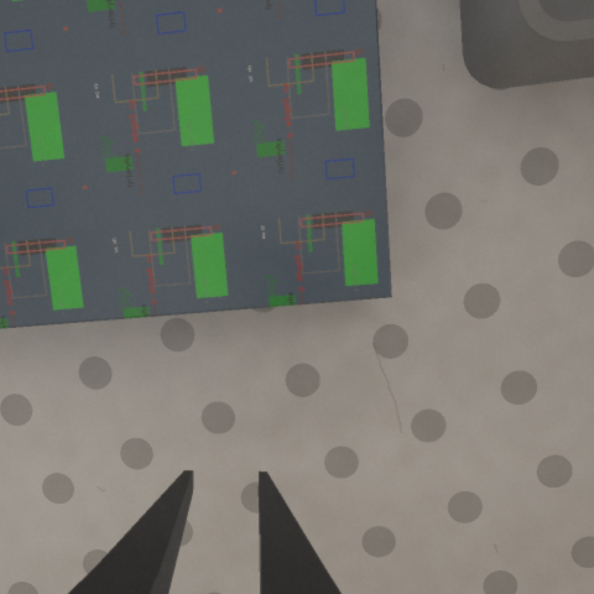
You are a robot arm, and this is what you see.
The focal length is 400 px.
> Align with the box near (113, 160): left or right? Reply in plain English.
Left, no doubt.
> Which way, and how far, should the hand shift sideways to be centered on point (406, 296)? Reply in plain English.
Probably 7.3 cm right.
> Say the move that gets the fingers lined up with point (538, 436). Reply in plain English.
It needs 12.9 cm right and 1.1 cm up.
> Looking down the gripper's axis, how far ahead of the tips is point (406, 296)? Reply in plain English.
Around 1.6 cm to go.
